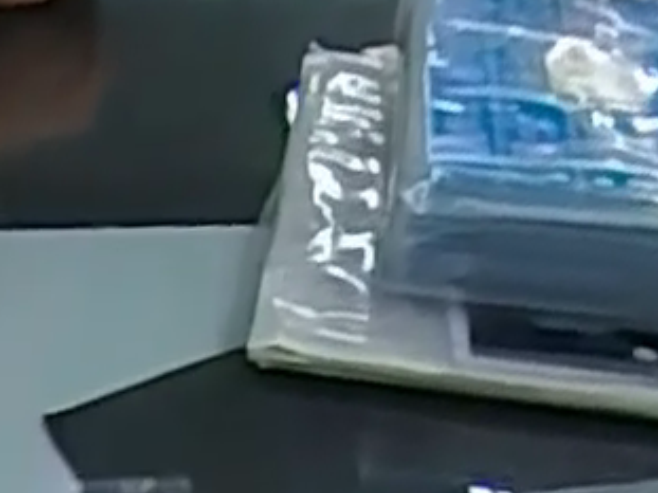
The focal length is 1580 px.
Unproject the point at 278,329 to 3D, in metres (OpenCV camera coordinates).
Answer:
(-0.014, 0.023, 0.445)

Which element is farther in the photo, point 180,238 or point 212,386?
point 180,238

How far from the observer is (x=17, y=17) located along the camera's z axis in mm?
687

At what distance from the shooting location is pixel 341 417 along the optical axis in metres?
0.45

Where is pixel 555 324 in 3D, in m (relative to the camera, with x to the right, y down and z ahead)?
(0.065, 0.023, 0.465)

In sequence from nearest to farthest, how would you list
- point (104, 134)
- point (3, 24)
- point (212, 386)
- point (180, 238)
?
point (212, 386), point (180, 238), point (3, 24), point (104, 134)

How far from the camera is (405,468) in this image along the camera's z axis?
454 millimetres

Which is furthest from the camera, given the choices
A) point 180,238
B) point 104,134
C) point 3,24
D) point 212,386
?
point 104,134

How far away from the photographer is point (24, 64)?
2.320 ft

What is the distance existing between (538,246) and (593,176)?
1.16 inches

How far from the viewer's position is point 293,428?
1.475 ft

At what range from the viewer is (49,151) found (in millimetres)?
752

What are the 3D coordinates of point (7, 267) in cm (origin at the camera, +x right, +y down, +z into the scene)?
(-10.8, 0.7, 52.4)

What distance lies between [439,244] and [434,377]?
0.04 m

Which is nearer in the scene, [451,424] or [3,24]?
[451,424]

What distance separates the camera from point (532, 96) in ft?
1.67

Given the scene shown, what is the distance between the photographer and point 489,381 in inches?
17.36

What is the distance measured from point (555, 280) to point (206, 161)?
384 mm

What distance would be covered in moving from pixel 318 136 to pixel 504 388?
15.1 centimetres

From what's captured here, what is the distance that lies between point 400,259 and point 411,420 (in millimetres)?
45

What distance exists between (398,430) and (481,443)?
23 mm

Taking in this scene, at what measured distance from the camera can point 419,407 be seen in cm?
44.7

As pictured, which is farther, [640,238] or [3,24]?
[3,24]
